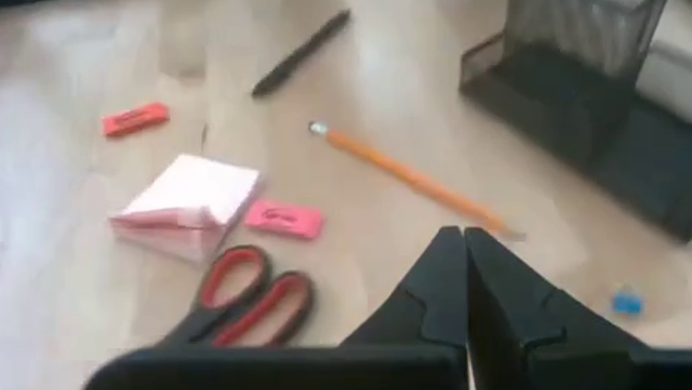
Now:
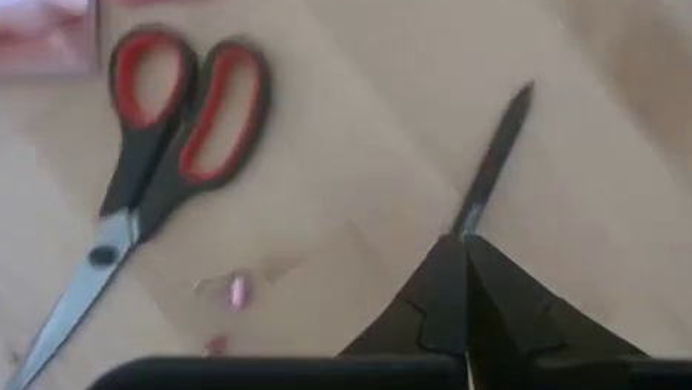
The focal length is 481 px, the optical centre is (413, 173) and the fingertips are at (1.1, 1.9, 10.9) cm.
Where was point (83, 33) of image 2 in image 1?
[214, 237]
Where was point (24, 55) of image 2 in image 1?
[173, 238]
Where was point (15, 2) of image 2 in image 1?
[190, 206]
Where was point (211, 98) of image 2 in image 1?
[263, 305]
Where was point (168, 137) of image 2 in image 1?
[221, 320]
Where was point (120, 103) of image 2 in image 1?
[205, 287]
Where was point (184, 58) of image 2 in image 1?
[262, 274]
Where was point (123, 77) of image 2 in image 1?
[218, 272]
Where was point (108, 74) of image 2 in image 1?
[209, 267]
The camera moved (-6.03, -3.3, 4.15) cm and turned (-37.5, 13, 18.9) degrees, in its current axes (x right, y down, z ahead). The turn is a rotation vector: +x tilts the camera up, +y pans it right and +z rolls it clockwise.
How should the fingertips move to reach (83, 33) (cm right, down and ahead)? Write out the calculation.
Same point in image 1: (214, 237)
Lens distortion: small
With the camera's turn undone = (214, 237) rotated by (37.5, -13, -18.9) degrees = (22, -7)
Shift in x = 22 − 83 = -61 px
Pixels from centre = 22 − 413 = -391 px
Depth = (focal length × move right − pixels from centre × move ahead) ÷ shift = (481 × (-6.03) − (-391) × 4.15) ÷ (-61) = (-2900.43 − (-1622.65)) ÷ (-61) = -1277.78 ÷ (-61) = 20.9 cm
Right of the camera ≈ -14.5 cm
Down from the camera ≈ -6.2 cm
Offset = (right, down, depth) − fingertips = (-14.5, -6.2, 20.9) − (1.1, 1.9, 10.9) = (-15.6, -8.1, 10.0) cm
Would the fingertips close on that exact spot? no
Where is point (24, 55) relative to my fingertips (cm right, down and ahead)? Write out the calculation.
Same point in image 1: (173, 238)
Lens distortion: small
With the camera's turn undone = (173, 238) rotated by (37.5, -13, -18.9) degrees = (-28, 11)
Shift in x = -28 − 24 = -52 px
Pixels from centre = -28 − 413 = -441 px
Depth = (focal length × move right − pixels from centre × move ahead) ÷ shift = (481 × (-6.03) − (-441) × 4.15) ÷ (-52) = (-2900.43 − (-1830.15)) ÷ (-52) = -1070.28 ÷ (-52) = 20.6 cm
Right of the camera ≈ -16.9 cm
Down from the camera ≈ -5.1 cm
Offset = (right, down, depth) − fingertips = (-16.9, -5.1, 20.6) − (1.1, 1.9, 10.9) = (-18.0, -7.0, 9.7) cm
Would the fingertips close on that exact spot? no
